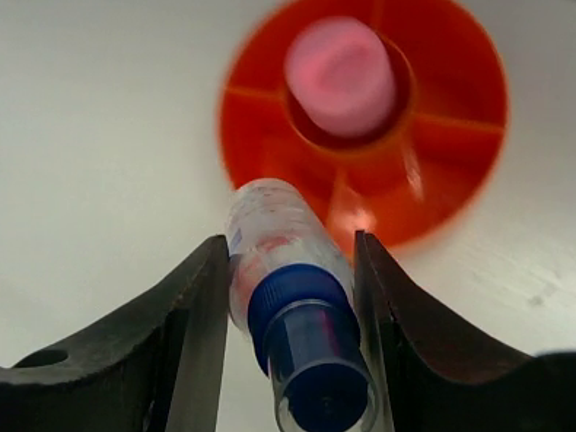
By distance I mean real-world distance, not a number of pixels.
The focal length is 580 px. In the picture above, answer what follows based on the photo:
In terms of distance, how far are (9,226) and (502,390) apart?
44.0cm

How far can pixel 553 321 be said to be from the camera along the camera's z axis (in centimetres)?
32.6

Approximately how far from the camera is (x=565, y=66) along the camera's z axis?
0.344 meters

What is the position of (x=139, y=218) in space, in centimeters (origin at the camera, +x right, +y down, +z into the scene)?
(-10.2, 0.1, 40.1)

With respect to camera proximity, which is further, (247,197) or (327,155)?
(327,155)

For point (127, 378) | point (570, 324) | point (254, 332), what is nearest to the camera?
point (127, 378)

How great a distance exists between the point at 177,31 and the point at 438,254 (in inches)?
9.56

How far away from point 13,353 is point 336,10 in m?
0.315

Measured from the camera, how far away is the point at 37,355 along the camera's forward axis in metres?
0.079

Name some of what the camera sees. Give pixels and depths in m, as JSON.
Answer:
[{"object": "pink cap", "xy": [341, 76], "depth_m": 0.219}, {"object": "orange tub", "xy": [462, 60], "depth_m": 0.289}]

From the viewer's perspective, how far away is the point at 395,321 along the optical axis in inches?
3.50

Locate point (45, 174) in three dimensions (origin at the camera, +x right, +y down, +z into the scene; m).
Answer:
(-0.176, -0.031, 0.424)

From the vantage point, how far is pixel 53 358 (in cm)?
7.6

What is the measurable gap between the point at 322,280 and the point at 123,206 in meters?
0.308

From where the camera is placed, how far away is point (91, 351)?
3.10 inches

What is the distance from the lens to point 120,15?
1.410 ft

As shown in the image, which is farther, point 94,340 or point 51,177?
point 51,177

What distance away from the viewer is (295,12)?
305 millimetres
